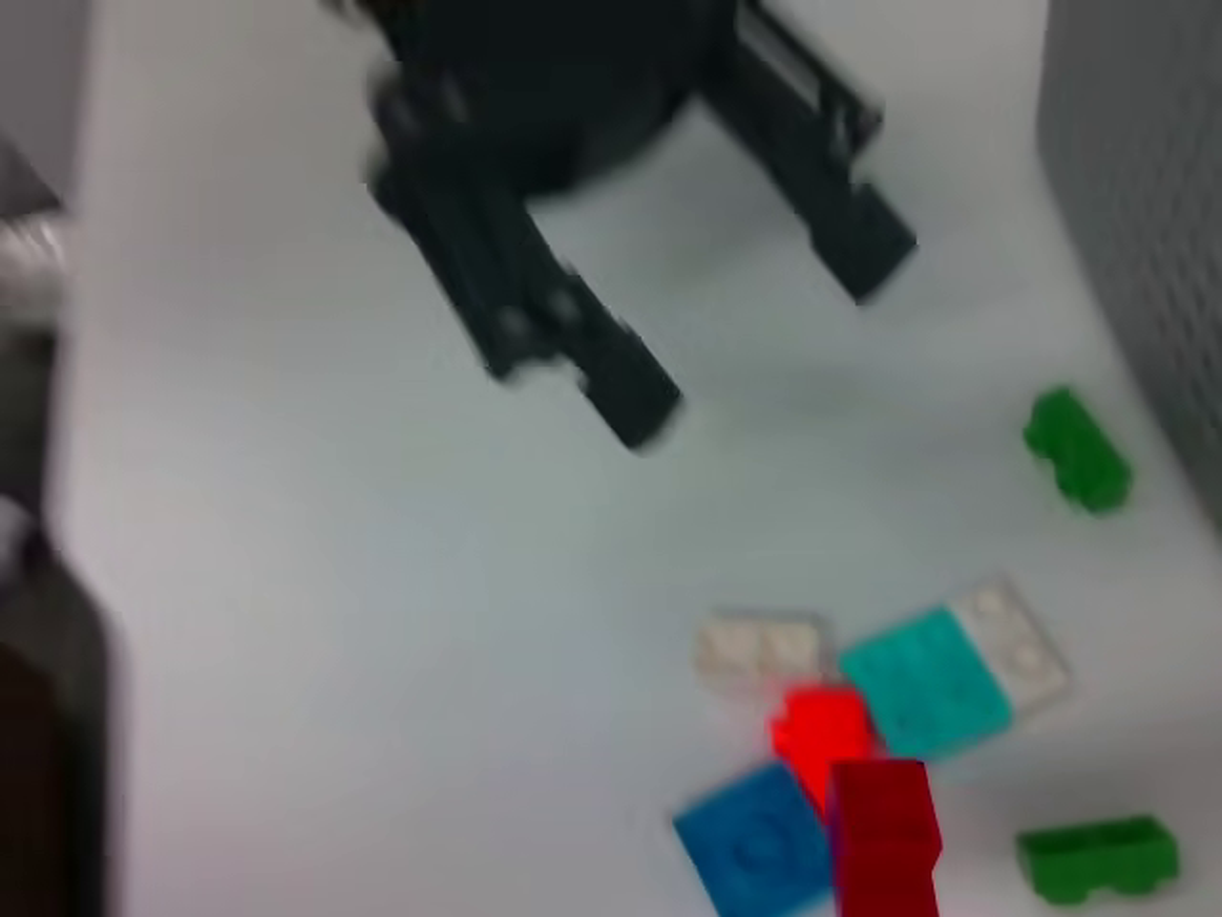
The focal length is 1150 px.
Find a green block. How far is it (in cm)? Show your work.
Location: (1062, 434)
Edges: (1037, 401), (1116, 507)
Size in the image = √((1116 − 1037)² + (507 − 401)²) = 132 px
True size ≈ 3.2 cm
Distance from the camera = focal length × true size / size in the image = 1150 × 3.2 / 132 = 27.9 cm
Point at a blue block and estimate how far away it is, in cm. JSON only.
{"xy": [753, 839], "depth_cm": 26.6}
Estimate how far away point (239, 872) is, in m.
0.287
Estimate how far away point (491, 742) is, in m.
0.292
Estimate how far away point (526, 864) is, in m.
0.277
